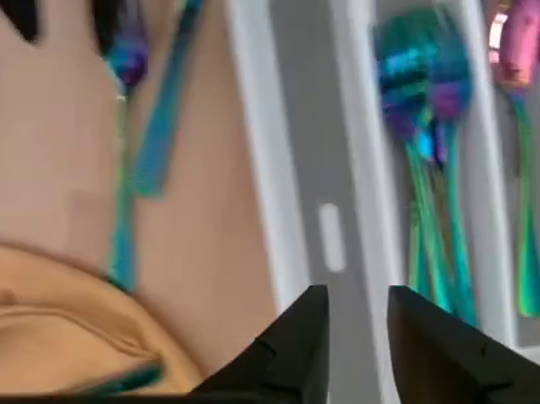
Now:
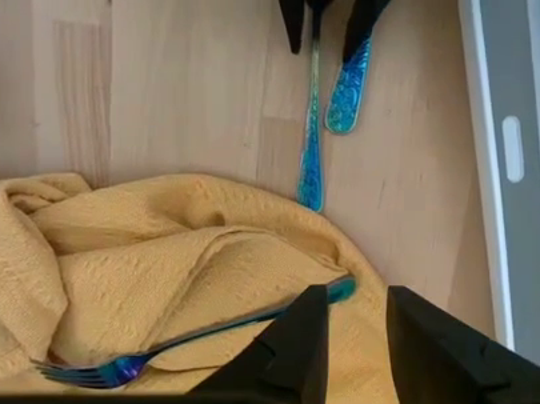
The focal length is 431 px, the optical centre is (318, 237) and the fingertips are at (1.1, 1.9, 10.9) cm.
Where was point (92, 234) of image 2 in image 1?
out of view
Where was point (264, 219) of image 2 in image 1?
[61, 298]
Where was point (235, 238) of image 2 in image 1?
[13, 320]
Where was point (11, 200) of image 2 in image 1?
out of view
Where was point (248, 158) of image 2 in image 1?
[58, 231]
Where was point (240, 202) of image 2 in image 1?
[36, 279]
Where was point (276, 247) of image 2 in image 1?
[66, 330]
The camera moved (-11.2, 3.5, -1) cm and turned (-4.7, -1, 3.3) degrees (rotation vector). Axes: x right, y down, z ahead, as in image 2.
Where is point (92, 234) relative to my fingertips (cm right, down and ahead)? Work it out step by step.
Match in image 1: out of view, so can't triangulate
Depth by eye ≈ 25.4 cm
Right of the camera ≈ -13.5 cm
Down from the camera ≈ -0.2 cm
Offset = (right, down, depth) - fingertips = (-13.5, -0.2, 25.4) - (1.1, 1.9, 10.9) = (-14.6, -2.1, 14.5) cm
If I closed now, would that point be between the fingertips? no
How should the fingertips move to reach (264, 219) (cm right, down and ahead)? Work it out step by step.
Match in image 1: (61, 298)
Lens distortion: small
With the camera's turn undone = (61, 298) rotated by (4.7, 1, -3.3) degrees = (76, 276)
Shift in x = 76 - 264 = -188 px
Pixels from centre = 76 - 318 = -242 px
Depth = (focal length * move right - pixels from centre * move ahead) / shift = (431 * (-11.2) - (-242) * (-1)) / (-188) = (-4827.2 - 242) / (-188) = -5069.2 / (-188) = 27.0 cm
Right of the camera = (x - centre x) * depth / focal length = (264 - 318) * 27.0 / 431 = -3.4 cm
Down from the camera = (y - centre y) * depth / focal length = (219 - 237) * 27.0 / 431 = -1.1 cm
Offset = (right, down, depth) - fingertips = (-3.4, -1.1, 27.0) - (1.1, 1.9, 10.9) = (-4.5, -3.0, 16.1) cm
If I closed now, would that point be between the fingertips? no
